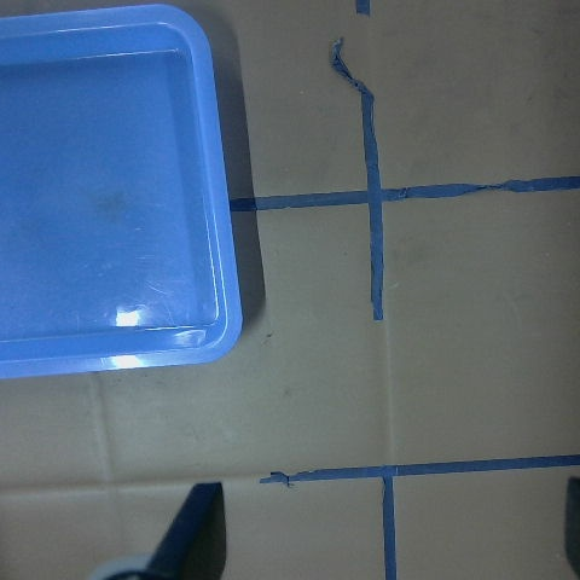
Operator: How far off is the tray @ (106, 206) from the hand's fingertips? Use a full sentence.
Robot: The straight-line distance between the gripper tips and the tray @ (106, 206) is 37.8 centimetres.
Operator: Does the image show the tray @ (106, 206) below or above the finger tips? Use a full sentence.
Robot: In the image, the tray @ (106, 206) is above the finger tips.
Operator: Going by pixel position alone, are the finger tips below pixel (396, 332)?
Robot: Yes.
